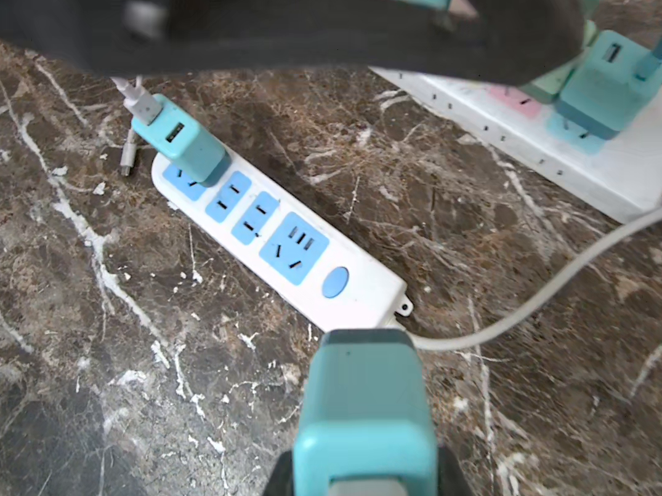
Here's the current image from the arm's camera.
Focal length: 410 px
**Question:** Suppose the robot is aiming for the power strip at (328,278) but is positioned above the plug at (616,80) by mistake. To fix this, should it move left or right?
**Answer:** left

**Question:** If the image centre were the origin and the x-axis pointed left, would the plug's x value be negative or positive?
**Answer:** negative

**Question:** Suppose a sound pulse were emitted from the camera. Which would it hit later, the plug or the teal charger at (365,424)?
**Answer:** the plug

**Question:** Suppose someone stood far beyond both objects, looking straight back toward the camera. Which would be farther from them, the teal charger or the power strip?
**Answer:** the teal charger

